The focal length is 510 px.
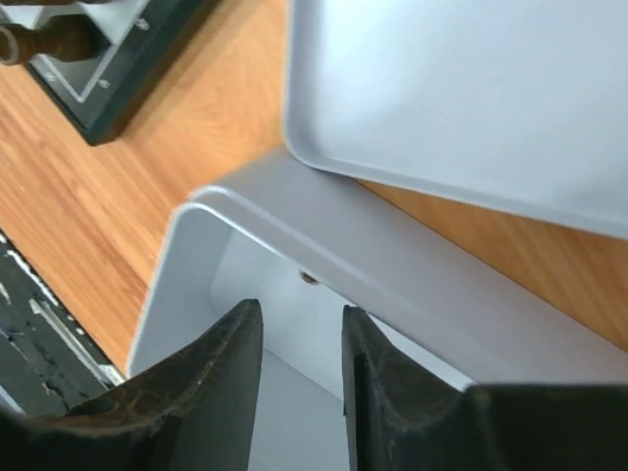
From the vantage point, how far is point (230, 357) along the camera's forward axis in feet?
0.341

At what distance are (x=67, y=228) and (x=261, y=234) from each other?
170mm

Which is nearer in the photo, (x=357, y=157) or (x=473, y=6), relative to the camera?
(x=473, y=6)

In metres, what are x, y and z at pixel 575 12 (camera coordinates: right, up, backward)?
(0.073, 0.063, -0.143)

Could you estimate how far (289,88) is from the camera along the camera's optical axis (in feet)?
0.600

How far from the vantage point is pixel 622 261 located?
16.7 centimetres

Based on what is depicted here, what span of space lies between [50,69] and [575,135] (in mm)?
199

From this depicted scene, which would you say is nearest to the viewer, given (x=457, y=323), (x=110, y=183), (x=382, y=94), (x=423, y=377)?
(x=423, y=377)

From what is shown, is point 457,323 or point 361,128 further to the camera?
point 361,128

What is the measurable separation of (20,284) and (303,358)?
0.190 m

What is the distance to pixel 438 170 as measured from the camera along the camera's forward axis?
0.177 meters

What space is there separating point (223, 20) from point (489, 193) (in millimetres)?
114

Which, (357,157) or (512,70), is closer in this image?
(512,70)

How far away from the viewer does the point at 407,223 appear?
185 mm

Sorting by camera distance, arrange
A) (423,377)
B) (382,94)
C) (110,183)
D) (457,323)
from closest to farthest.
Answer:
(423,377)
(457,323)
(382,94)
(110,183)

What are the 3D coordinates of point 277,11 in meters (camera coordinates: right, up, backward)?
(-0.013, 0.078, -0.180)

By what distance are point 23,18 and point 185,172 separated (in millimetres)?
86

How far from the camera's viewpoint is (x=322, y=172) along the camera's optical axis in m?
0.192

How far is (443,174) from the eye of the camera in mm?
177

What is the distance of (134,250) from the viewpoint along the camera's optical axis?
0.848 feet

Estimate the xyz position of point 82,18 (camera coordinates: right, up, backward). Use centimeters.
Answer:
(-8.7, 8.1, -19.4)

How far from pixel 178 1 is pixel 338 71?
59mm

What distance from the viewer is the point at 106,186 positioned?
0.815 feet
